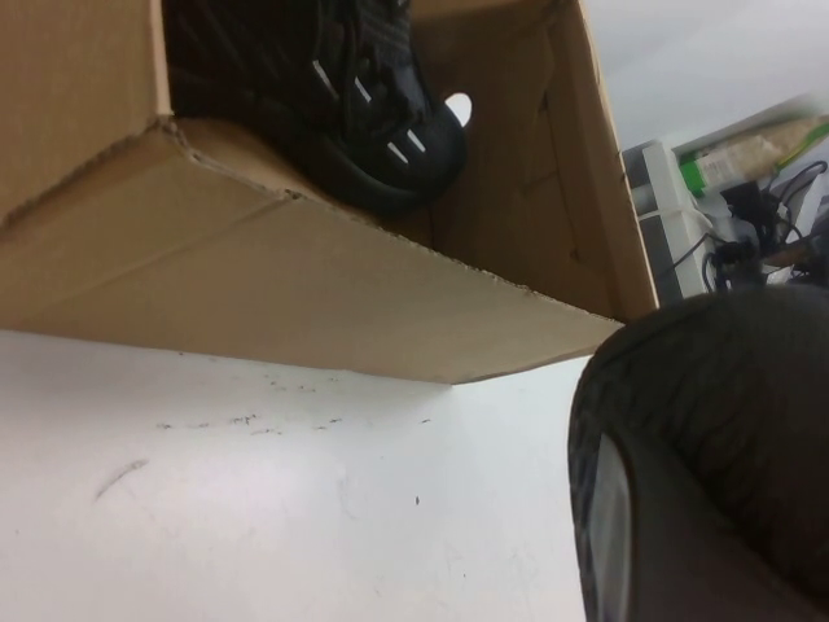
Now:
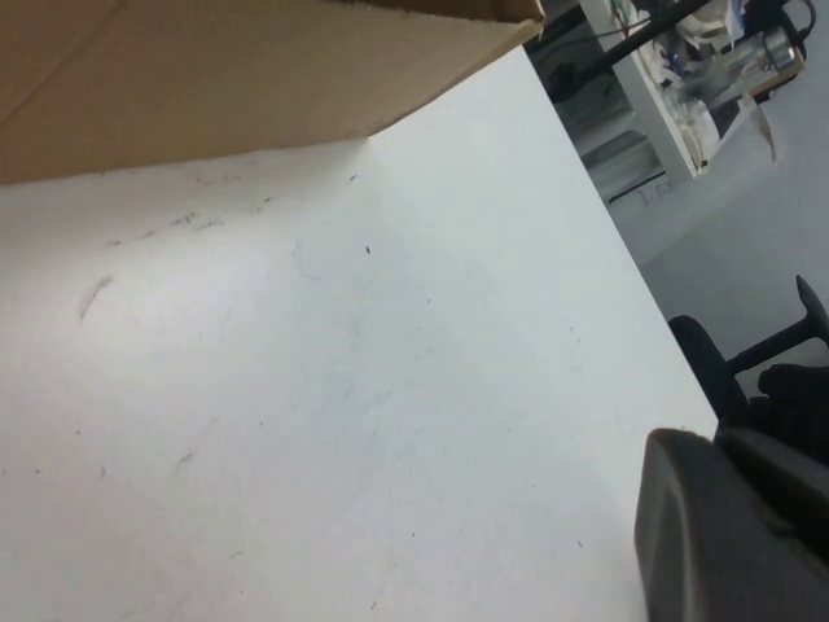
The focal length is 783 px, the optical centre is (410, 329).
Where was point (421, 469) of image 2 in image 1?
out of view
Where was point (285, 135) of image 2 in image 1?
[373, 363]
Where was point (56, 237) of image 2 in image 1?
[108, 405]
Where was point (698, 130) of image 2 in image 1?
hidden
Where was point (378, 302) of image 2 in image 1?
[412, 562]
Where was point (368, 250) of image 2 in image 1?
[417, 502]
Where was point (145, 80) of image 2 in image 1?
[255, 285]
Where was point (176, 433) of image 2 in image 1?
out of view
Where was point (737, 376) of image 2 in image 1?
out of view
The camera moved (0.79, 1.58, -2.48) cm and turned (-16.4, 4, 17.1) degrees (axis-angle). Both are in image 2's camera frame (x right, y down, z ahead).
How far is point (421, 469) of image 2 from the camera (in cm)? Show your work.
In image 1: out of view, so can't triangulate
Estimated depth ≈ 40.5 cm
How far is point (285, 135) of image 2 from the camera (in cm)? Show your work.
In image 1: (373, 363)
Lens distortion: small
Without the rotation = (373, 363) rotated by (16.4, -4, -17.1) degrees = (295, 156)
Shift in y = 156 - 135 = 21 px
Pixels from centre = 156 - 329 = -173 px
Depth = (focal length · move down - pixels from centre · move ahead) / shift = (783 · 1.58 - (-173) · (-2.48)) / 21 = (1237.14 - 429.04) / 21 = 808.1 / 21 = 38.5 cm
